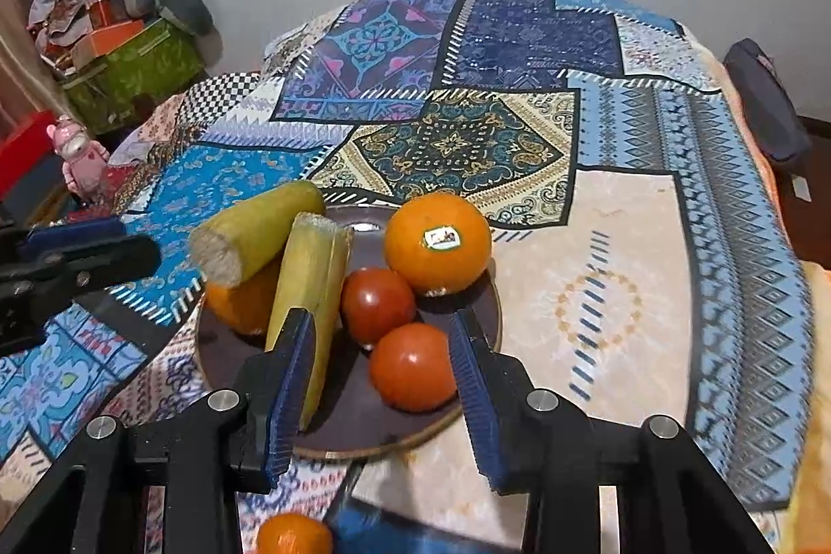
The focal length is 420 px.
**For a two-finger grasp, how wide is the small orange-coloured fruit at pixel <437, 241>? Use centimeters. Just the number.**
6.4

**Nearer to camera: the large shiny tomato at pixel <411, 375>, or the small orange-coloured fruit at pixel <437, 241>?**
large shiny tomato

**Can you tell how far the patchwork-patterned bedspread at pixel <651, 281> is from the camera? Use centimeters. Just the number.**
21.4

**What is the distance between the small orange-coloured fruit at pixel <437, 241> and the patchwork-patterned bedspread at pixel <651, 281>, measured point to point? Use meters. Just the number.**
0.137

